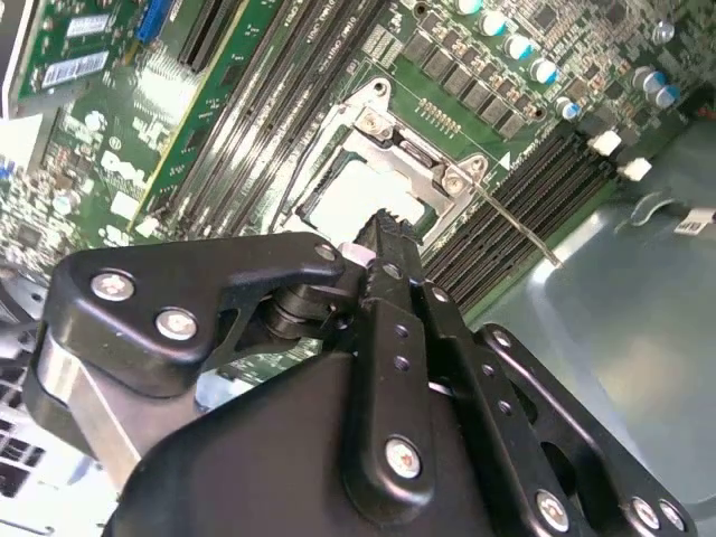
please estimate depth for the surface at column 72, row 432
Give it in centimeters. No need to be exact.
~7 cm
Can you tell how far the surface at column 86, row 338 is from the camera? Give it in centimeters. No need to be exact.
~6 cm
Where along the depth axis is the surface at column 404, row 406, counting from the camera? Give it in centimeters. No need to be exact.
~7 cm
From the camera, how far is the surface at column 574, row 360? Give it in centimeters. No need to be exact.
~19 cm
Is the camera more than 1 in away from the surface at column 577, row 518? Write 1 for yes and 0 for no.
1
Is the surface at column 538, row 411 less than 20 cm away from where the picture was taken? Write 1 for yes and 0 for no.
1
